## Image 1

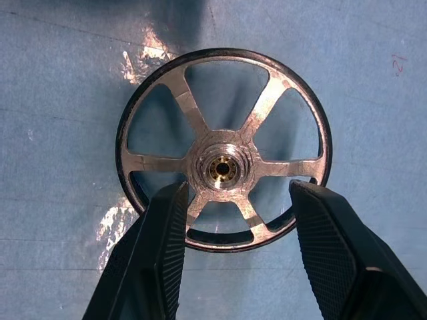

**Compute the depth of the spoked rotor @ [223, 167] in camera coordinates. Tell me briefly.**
Approximately 106 mm.

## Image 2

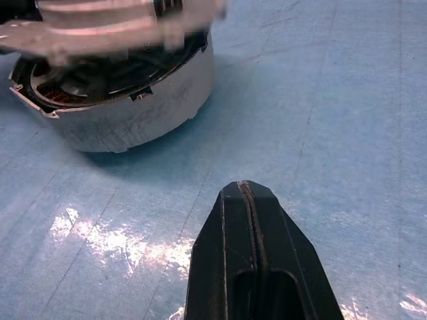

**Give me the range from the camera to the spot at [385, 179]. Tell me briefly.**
Its depth is about 103 mm.

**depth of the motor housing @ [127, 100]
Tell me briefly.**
That's 99 mm.

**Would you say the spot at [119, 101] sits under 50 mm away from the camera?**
no

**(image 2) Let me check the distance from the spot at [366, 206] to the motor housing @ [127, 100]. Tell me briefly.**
Best guess: 98 mm.

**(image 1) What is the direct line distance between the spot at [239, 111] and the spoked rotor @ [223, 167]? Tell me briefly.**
Somewhere around 36 mm.

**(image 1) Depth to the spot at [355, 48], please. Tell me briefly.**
Maybe 142 mm.

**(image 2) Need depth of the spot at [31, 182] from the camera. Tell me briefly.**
Around 128 mm.

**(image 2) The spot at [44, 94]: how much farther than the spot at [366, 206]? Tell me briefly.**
Depth difference is 21 mm.

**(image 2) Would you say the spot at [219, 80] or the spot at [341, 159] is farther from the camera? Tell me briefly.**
The spot at [219, 80], I'd say.

